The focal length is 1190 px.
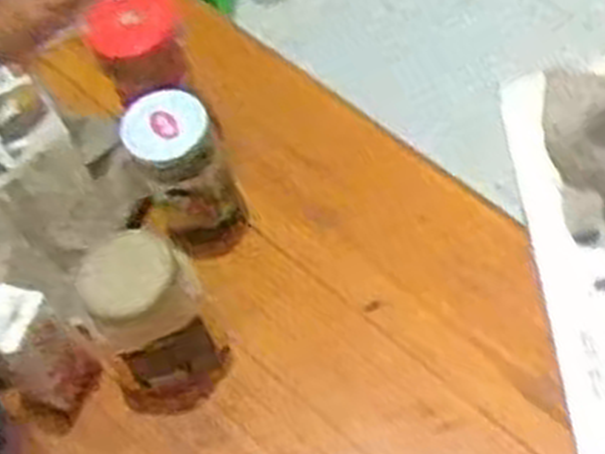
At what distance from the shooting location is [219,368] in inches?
35.04

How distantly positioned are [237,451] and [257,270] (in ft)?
0.49

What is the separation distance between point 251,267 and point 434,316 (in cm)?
14.9

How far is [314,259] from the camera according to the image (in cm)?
92.3

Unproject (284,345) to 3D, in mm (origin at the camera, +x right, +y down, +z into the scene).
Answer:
(-13, 88, 884)

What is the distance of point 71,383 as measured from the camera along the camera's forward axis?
2.958 ft

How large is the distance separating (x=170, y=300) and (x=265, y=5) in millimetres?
1257

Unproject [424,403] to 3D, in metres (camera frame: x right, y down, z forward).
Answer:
(0.086, 0.125, 0.837)

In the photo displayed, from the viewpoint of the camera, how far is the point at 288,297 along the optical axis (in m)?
0.91

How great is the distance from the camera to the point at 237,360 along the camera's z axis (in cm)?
88.8

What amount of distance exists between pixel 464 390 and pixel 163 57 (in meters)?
0.34

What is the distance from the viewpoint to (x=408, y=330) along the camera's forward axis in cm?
87.5

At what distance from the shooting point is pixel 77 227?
91.9 centimetres

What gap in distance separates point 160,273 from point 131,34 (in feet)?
0.68

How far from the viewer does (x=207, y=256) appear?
93.4 cm

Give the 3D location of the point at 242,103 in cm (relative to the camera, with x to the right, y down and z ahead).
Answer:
(-4.6, -9.6, 94.4)

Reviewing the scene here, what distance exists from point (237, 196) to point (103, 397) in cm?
18.2

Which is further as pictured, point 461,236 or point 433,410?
point 461,236

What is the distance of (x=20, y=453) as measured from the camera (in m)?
0.87

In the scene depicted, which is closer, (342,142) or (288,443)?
(288,443)
